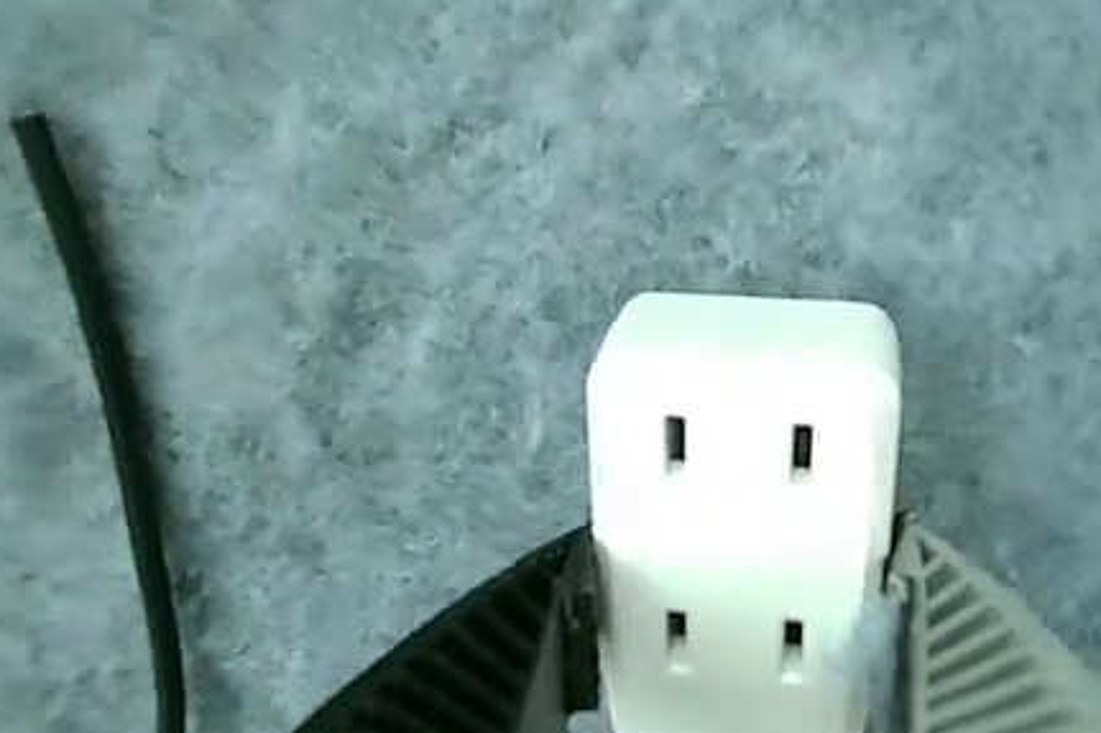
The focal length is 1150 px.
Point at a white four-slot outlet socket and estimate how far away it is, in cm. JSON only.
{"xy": [744, 483], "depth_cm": 11.5}
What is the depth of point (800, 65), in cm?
12.0
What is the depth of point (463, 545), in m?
0.143
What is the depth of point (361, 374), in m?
0.134
